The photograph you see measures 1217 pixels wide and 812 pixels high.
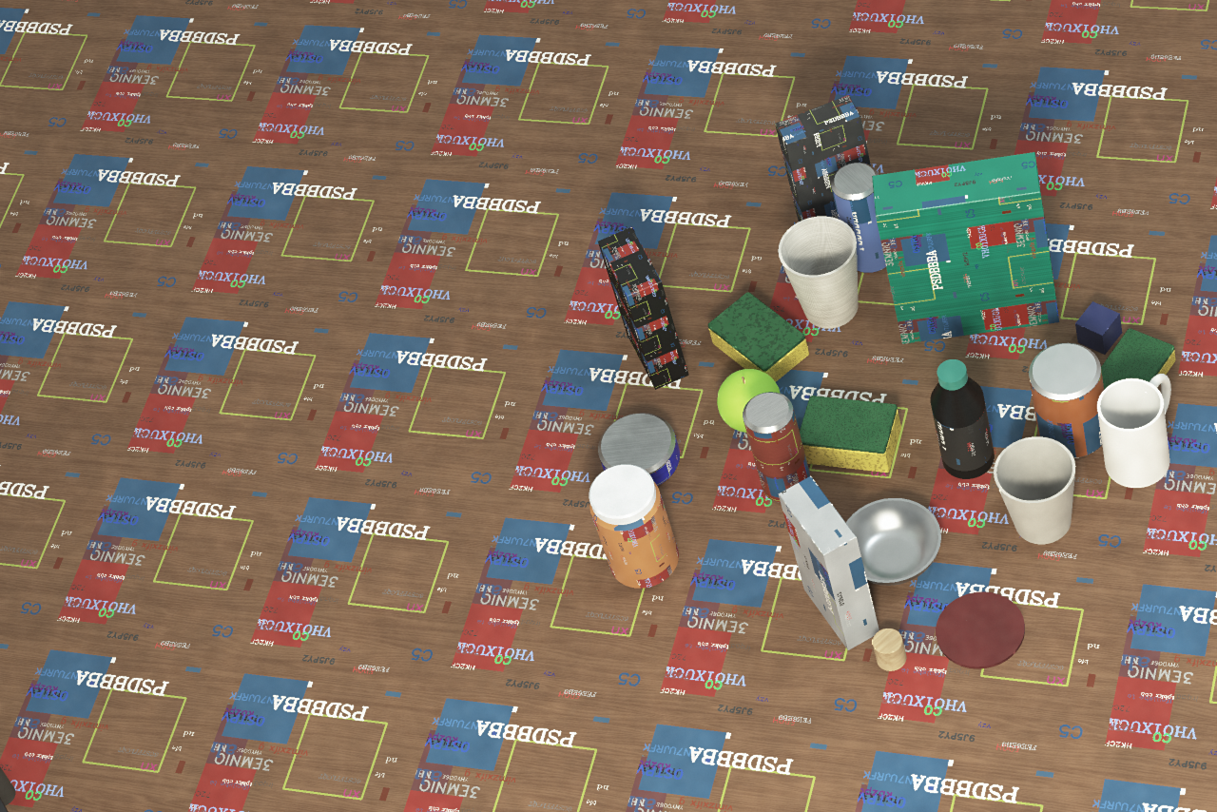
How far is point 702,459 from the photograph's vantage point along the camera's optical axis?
357.7cm

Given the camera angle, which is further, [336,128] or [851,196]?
[336,128]

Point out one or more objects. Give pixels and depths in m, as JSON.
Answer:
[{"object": "cup", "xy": [822, 269], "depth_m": 3.663}]

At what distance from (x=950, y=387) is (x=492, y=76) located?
33.72 inches

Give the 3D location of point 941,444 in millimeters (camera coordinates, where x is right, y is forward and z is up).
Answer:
(348, 3465, -40)

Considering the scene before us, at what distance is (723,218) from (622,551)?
514mm

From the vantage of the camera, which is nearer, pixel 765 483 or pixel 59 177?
pixel 765 483

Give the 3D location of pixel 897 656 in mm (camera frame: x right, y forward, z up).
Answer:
(291, 3350, -253)

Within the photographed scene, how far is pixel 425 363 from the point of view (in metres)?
3.73

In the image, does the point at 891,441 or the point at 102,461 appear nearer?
the point at 891,441

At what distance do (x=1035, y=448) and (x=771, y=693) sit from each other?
37.0cm

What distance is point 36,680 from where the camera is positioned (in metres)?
3.58

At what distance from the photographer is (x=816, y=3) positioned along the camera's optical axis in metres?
3.95

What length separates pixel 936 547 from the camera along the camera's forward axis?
3409 mm

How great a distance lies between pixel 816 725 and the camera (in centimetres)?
334.8

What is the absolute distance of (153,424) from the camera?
3.76 meters

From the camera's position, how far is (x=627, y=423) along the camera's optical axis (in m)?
3.58

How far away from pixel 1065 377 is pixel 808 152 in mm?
411
